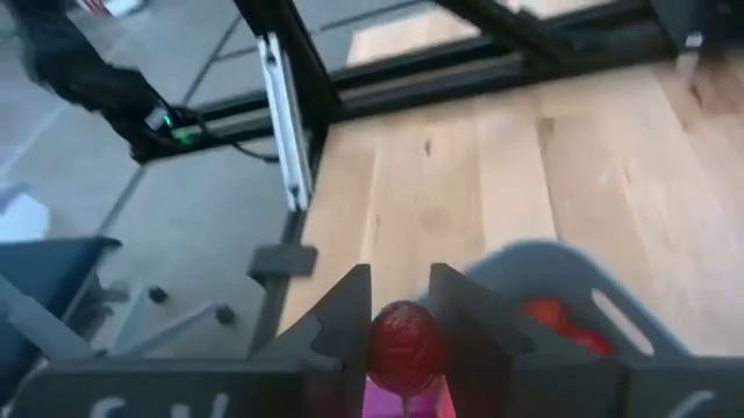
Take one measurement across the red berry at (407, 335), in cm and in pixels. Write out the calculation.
Physical size ≈ 2.2 cm
Edge pixels: (402, 396), (410, 302)
Size in pixels = √((410 − 402)² + (396 − 302)²) = 94 px
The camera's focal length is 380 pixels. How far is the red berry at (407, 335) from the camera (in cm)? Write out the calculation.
Distance = focal length × physical size ÷ size in pixels = 380 × 2.2 ÷ 94 = 8.9 cm
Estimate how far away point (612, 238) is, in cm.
23.5
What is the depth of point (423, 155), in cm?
33.3
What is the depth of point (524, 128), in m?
0.312
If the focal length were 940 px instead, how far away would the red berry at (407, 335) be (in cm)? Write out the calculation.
Distance = focal length × physical size ÷ size in pixels = 940 × 2.2 ÷ 94 = 22.0 cm
